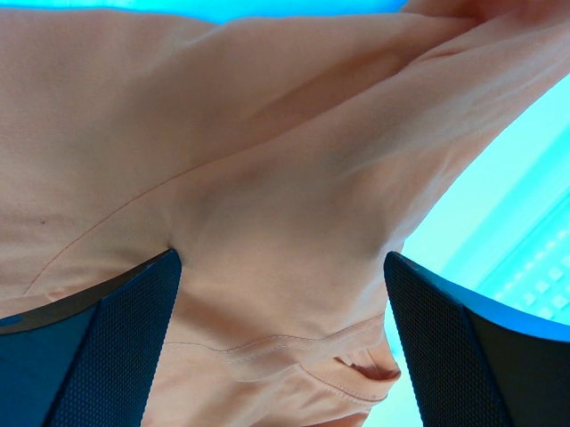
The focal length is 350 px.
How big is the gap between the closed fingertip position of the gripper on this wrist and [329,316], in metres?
0.048

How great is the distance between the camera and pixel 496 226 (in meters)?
0.206

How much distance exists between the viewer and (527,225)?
21.4 centimetres

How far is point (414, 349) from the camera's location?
11.2 centimetres

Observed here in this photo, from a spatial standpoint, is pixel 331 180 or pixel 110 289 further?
pixel 331 180

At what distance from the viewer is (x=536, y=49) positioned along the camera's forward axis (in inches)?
4.20

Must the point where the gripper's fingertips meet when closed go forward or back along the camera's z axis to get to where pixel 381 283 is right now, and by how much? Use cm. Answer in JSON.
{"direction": "forward", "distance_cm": 2.2}

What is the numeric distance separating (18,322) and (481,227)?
21.5 centimetres

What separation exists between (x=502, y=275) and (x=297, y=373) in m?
0.148

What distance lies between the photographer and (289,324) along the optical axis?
175mm

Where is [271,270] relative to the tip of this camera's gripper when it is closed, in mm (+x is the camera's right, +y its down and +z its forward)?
(-4, 7, 3)

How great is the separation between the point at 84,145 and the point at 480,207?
193 mm

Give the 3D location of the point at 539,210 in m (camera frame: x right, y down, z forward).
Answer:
(0.153, -0.002, 0.209)

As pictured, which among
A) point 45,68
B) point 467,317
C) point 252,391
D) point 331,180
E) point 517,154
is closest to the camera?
point 467,317

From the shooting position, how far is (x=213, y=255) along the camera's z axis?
140mm

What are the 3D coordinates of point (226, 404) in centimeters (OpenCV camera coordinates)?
(-3.6, 11.6, 21.0)

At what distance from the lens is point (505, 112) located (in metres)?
0.128

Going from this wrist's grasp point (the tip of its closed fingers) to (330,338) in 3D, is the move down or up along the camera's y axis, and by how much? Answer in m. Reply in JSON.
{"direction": "down", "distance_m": 0.050}

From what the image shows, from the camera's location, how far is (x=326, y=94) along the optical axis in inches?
4.60

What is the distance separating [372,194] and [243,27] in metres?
0.075

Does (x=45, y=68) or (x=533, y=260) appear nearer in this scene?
(x=45, y=68)

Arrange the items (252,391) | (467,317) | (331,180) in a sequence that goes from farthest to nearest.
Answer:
(252,391)
(331,180)
(467,317)

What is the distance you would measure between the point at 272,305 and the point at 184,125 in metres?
0.094

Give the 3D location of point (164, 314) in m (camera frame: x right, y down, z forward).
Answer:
(-0.045, 0.037, 0.127)

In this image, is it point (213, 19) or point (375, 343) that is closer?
point (213, 19)

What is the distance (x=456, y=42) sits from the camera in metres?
0.107
